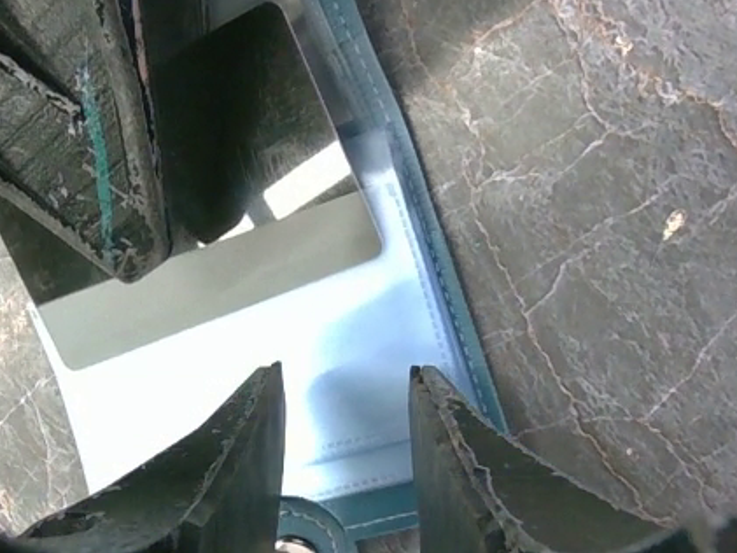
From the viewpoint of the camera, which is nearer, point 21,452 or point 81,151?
point 81,151

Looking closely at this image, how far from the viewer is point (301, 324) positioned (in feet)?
0.545

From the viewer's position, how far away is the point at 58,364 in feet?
0.629

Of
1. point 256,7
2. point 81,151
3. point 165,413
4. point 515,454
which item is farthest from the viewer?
point 165,413

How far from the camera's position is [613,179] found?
0.148 metres

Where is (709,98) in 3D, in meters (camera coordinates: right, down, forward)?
(0.063, -0.033, 0.141)

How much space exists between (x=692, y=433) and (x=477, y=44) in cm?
8.7

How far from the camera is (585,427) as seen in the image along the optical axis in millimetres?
152

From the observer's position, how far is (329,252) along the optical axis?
0.160 meters

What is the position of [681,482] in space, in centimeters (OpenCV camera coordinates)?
(6.1, 4.0, 14.6)

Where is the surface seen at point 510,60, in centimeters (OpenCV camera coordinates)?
(2.8, -4.3, 15.3)

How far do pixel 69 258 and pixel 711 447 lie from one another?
14.3cm

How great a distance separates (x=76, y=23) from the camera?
0.115 metres

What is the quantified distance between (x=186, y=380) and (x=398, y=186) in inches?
2.69

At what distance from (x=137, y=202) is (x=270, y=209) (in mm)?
34

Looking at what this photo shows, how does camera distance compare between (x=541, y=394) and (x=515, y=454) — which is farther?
(x=541, y=394)

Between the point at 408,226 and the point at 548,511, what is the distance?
8.8 centimetres

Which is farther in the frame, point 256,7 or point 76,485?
point 76,485

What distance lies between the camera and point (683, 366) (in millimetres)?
145

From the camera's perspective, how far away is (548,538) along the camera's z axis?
0.222ft

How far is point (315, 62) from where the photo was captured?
0.535 ft

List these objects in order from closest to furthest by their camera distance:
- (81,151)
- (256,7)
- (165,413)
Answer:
(81,151), (256,7), (165,413)
